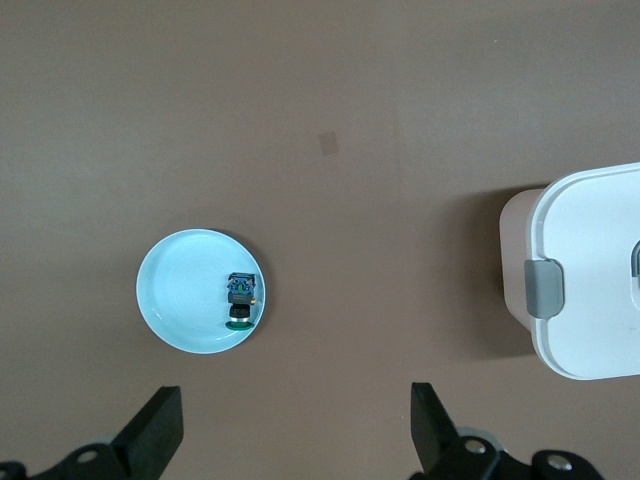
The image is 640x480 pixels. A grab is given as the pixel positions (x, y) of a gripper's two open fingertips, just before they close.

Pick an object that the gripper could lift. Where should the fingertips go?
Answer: [[224, 314], [250, 341]]

